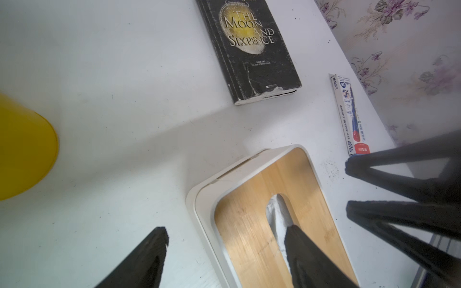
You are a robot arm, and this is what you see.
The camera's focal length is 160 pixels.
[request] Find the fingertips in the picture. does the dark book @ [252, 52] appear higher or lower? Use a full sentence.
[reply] In the picture, the dark book @ [252, 52] appears higher than the fingertips.
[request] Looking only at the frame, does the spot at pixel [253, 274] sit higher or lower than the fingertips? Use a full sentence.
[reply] In the frame, the spot at pixel [253, 274] appears lower than the fingertips.
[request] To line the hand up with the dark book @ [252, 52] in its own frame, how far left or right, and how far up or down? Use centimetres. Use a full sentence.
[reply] The sideways and vertical offset from the gripper's axis to the dark book @ [252, 52] is 4.5 centimetres to the right and 9.2 centimetres up.
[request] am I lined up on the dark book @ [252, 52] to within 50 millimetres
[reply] No.
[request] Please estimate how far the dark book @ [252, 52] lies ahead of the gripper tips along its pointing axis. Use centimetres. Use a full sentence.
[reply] Along where the gripper points, the separation between its tips and the dark book @ [252, 52] is 27.2 centimetres.
